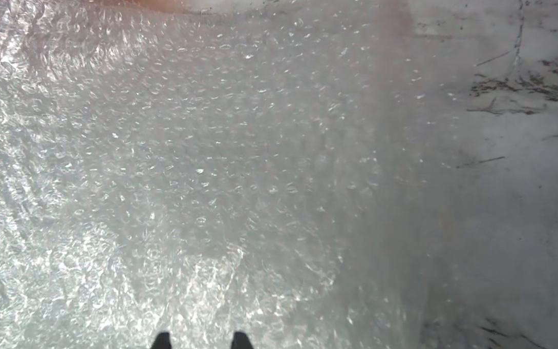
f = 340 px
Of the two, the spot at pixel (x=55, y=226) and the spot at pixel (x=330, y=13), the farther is the spot at pixel (x=330, y=13).
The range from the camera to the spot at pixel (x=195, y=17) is 24.5 cm.
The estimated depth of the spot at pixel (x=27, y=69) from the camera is 17.9 cm.
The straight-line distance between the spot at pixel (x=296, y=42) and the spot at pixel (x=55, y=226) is 18.8 cm.
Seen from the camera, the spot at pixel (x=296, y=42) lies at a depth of 23.4 cm.
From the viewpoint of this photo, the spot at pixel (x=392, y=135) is 21.3 cm away.
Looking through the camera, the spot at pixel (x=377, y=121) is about 21.6 cm away.
